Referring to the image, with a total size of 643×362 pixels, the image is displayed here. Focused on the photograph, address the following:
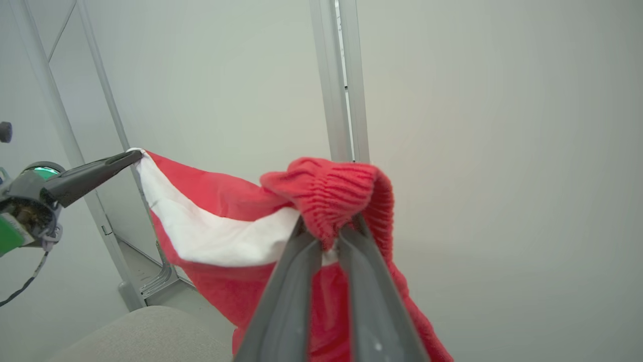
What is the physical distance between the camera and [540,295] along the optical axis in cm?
33.8

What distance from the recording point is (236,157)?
0.616 m

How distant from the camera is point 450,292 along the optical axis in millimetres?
411

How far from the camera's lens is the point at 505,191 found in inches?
12.96

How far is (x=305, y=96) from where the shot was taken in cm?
45.7

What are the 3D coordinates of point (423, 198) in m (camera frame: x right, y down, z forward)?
(0.164, 0.030, 0.394)

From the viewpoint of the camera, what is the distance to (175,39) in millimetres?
618

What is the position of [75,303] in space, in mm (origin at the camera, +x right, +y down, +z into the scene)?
(-802, 404, 763)

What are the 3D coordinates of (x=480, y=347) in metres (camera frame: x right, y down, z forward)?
(0.271, 0.286, 0.409)

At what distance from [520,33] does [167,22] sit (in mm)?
750

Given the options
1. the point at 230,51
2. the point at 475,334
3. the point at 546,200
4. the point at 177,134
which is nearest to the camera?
the point at 546,200

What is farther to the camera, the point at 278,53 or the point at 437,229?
the point at 278,53

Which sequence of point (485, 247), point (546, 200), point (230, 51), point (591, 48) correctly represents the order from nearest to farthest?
point (591, 48) < point (546, 200) < point (485, 247) < point (230, 51)

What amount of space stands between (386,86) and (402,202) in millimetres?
188

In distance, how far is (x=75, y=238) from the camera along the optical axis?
2.484 feet

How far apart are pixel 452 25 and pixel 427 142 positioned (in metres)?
0.152

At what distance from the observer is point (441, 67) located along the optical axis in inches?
12.98

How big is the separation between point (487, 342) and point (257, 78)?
2.087ft

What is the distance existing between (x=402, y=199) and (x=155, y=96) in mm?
779

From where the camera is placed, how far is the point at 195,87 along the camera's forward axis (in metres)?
0.628

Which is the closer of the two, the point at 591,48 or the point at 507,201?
the point at 591,48

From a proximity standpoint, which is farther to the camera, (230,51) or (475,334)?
(230,51)

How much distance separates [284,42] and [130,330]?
637mm
